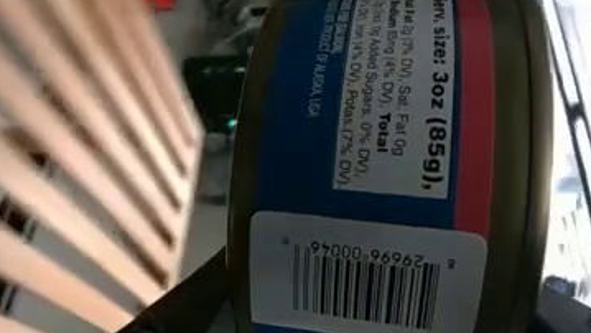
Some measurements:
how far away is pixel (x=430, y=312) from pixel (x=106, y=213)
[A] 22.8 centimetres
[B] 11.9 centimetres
[A]

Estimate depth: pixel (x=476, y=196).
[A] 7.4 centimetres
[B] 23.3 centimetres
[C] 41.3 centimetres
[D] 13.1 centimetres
[A]

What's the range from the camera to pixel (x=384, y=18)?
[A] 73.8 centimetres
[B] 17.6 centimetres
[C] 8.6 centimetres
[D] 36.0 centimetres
[C]

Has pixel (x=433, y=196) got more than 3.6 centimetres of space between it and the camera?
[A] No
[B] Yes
[B]

